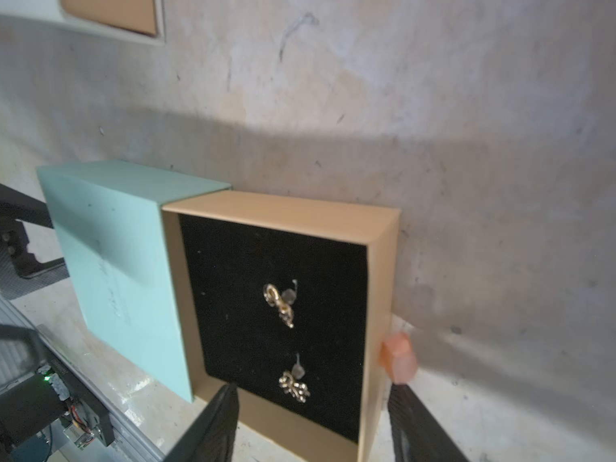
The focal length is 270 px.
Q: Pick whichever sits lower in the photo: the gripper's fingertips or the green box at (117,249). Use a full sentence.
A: In the photo, the gripper's fingertips appear lower than the green box at (117,249).
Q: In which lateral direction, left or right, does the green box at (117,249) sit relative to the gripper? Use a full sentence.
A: For alignment with the green box at (117,249), the direction of travel is left.
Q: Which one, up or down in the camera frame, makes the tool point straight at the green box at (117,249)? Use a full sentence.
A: For pointing at the green box at (117,249), the required shift in the wrist image is up.
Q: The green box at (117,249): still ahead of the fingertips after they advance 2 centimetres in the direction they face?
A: yes
